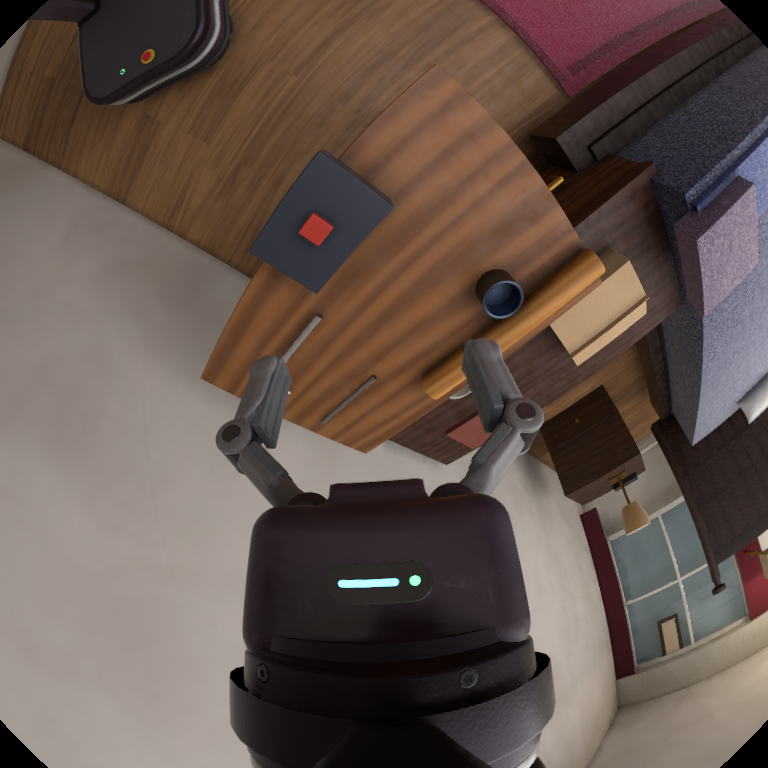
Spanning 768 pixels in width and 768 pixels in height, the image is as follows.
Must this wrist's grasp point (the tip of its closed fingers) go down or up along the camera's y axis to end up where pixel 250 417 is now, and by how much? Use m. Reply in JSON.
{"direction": "down", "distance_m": 0.021}

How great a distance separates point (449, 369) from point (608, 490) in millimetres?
2174

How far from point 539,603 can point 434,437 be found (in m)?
1.208

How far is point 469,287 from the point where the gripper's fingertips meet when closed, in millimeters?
334

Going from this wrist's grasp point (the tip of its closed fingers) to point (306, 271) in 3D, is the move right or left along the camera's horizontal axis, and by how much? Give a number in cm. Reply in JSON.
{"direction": "left", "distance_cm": 8.6}

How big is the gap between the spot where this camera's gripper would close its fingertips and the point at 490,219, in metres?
0.320

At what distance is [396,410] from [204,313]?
29.58 inches

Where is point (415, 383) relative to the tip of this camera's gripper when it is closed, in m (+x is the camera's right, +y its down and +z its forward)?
(0.059, 0.009, 0.418)

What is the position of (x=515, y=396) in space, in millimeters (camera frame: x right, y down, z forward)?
(42, 4, 92)

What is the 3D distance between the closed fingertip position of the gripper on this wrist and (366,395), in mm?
437

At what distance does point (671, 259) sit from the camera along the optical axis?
0.586m

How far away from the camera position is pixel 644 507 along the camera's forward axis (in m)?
2.232

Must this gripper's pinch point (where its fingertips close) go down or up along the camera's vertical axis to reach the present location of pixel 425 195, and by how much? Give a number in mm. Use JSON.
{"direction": "up", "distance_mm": 211}

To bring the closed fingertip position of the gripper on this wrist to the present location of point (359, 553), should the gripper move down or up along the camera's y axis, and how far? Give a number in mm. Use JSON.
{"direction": "down", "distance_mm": 41}

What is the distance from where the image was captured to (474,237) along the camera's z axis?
1.148 ft

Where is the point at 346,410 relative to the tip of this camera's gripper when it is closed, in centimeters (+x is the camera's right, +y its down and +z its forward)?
(-6.8, 6.0, 46.3)

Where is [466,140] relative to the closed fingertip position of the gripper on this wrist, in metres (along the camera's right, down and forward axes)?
(0.096, -0.263, 0.140)

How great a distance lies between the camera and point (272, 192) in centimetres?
91.3

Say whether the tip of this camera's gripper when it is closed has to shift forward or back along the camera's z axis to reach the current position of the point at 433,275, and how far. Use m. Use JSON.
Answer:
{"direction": "forward", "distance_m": 0.270}

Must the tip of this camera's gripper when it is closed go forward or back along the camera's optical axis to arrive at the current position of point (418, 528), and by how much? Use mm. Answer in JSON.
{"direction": "back", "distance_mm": 66}
